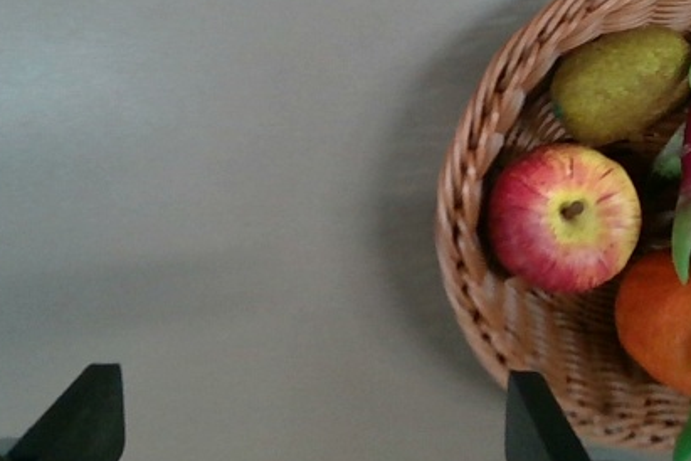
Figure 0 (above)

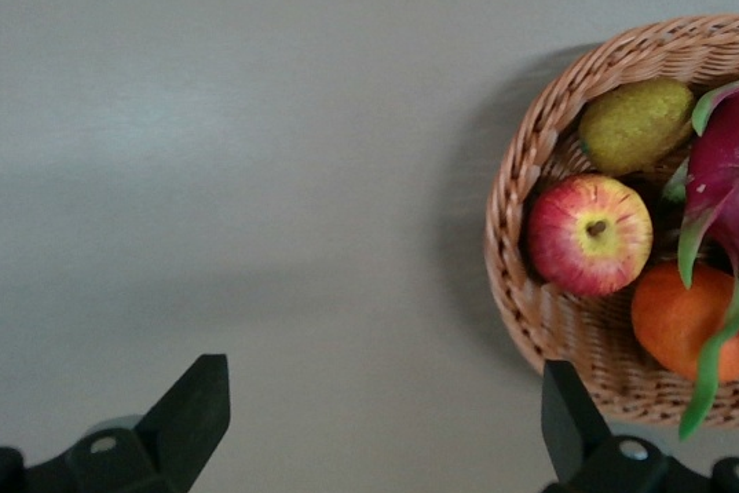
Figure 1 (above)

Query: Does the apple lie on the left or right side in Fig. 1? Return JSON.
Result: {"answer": "right"}
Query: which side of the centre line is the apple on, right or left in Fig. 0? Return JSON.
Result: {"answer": "right"}
